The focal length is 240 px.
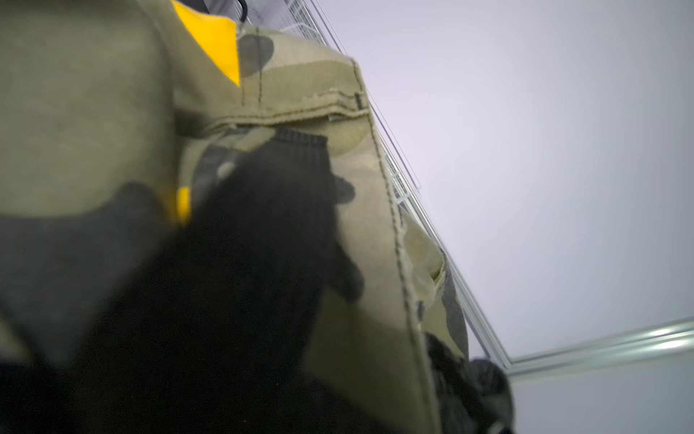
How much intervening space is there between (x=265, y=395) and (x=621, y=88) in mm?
632

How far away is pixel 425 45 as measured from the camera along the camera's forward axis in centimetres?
53.8

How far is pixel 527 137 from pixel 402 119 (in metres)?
0.261

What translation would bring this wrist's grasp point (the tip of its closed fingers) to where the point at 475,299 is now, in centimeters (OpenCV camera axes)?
(30.9, 15.5, 49.8)

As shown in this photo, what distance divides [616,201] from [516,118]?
0.224 meters

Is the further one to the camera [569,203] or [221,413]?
[569,203]

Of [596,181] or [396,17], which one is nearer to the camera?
[596,181]

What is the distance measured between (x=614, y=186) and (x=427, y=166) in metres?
0.331

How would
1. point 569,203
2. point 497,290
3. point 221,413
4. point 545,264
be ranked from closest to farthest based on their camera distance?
point 221,413
point 569,203
point 545,264
point 497,290

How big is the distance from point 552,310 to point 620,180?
27.7 cm

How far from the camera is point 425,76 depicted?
0.549 meters

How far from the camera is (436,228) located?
0.607m

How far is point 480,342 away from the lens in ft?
1.942

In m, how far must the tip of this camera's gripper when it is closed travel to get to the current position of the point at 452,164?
0.544

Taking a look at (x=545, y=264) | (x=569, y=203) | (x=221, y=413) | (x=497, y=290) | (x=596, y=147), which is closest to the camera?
(x=221, y=413)

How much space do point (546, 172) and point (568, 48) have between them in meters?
0.205

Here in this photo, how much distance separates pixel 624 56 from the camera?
39.5cm

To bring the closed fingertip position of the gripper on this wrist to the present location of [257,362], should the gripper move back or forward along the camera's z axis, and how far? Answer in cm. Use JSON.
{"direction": "back", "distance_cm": 4.5}

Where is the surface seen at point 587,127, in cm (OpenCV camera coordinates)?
(43.0, -13.8, 43.8)

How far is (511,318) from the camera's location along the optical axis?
22.49 inches

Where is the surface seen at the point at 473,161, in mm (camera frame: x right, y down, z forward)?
(275, -99, 540)

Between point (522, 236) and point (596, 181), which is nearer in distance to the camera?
point (596, 181)

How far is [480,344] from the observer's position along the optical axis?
599 millimetres

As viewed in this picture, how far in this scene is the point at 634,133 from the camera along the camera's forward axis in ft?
1.345

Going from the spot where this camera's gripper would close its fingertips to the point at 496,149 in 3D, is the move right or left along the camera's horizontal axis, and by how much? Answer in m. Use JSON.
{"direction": "right", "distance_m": 0.312}

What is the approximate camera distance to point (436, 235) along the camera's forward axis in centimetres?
60.6

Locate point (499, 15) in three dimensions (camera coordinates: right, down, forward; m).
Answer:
(0.287, -0.349, 0.466)
